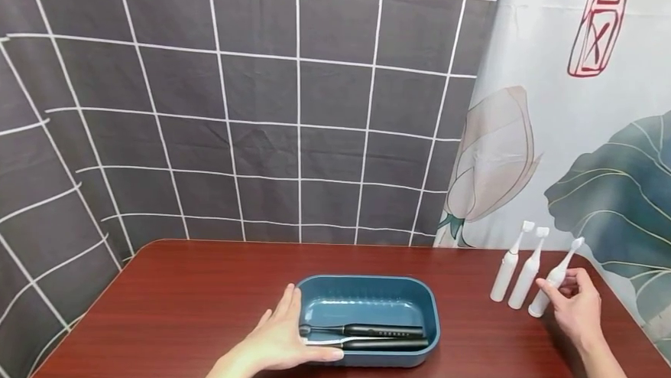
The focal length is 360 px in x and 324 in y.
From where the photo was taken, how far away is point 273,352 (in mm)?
468

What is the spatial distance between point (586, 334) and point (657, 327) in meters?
0.23

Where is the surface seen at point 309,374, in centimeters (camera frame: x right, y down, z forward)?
(-3.9, 31.5, 55.2)

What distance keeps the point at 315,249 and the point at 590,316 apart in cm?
53.9

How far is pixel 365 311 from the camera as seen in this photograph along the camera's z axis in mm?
635

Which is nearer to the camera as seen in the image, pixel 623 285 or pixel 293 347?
pixel 293 347

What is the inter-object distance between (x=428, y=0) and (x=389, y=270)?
56.5 cm

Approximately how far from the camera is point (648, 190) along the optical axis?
2.016ft

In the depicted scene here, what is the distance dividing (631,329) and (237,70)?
2.806ft

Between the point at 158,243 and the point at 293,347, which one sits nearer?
the point at 293,347

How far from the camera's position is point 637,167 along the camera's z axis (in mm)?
640

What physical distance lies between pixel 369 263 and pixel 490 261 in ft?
0.89

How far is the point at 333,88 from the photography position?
628mm

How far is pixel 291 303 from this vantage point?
1.904 ft

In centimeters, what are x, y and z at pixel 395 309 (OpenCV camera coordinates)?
(10.8, 24.0, 62.9)

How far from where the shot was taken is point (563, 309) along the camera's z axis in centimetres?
52.6

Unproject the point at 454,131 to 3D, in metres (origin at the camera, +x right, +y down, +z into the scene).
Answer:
(0.222, -0.118, 0.648)

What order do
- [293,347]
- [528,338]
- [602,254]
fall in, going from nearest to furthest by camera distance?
[293,347] → [528,338] → [602,254]

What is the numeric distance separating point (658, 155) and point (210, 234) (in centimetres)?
90.6

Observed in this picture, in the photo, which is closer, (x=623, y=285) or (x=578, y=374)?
(x=578, y=374)

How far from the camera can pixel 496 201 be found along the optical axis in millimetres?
715

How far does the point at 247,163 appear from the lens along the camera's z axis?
2.334 ft

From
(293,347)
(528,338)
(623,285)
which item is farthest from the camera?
(623,285)
